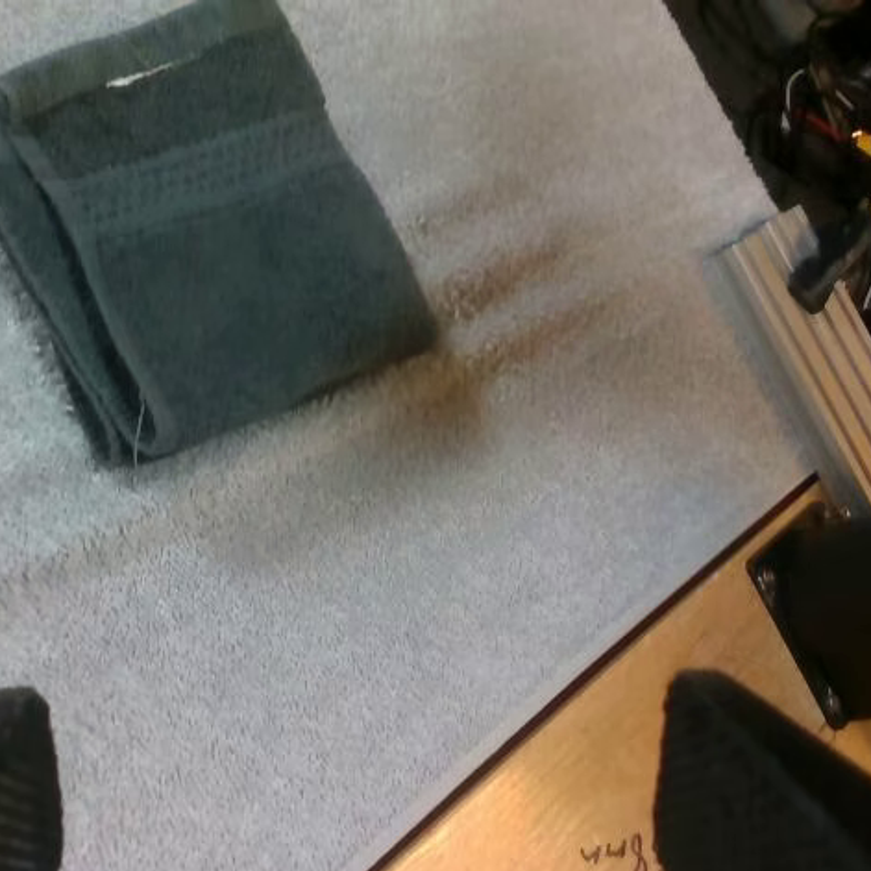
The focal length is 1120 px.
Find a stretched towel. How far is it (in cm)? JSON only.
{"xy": [204, 248], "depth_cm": 40.5}
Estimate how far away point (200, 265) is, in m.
0.40
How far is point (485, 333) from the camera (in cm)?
48.7
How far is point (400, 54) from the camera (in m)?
0.51
